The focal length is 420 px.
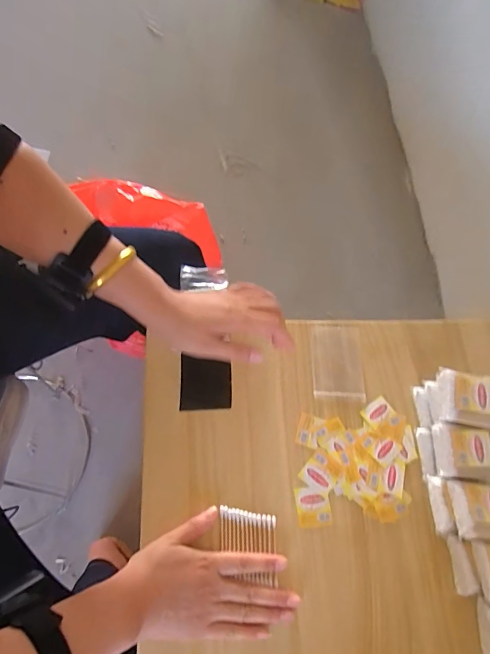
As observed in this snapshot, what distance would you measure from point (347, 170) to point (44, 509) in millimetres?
1237

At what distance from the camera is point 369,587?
44.7cm

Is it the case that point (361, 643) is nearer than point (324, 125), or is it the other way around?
point (361, 643)

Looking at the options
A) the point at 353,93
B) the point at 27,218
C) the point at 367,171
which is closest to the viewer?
the point at 27,218

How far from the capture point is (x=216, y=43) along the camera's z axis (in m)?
1.656

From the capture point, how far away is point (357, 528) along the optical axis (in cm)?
47.2

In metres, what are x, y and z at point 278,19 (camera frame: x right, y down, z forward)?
(0.121, -1.173, 1.709)

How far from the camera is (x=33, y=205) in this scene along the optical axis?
0.352 meters

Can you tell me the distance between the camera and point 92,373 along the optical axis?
100.6 centimetres

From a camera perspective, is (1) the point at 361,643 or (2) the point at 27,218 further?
(1) the point at 361,643

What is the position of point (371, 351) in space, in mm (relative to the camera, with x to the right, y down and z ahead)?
(165, 35, 569)

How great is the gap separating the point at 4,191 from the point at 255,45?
1.597m

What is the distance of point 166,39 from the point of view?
1606mm

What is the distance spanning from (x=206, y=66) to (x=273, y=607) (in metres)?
1.720

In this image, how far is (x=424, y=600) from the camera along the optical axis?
45.6cm

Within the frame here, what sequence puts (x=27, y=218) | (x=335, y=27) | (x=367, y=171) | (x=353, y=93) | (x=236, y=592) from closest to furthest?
(x=27, y=218) < (x=236, y=592) < (x=367, y=171) < (x=353, y=93) < (x=335, y=27)

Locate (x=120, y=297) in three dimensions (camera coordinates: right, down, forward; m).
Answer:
(-0.125, -0.028, 0.415)

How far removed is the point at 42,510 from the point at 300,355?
69.8 centimetres

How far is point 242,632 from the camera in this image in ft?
1.329

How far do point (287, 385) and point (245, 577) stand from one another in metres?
0.216

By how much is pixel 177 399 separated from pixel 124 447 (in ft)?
1.748

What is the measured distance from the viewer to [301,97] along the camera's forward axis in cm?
144.6

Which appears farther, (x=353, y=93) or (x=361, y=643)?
(x=353, y=93)
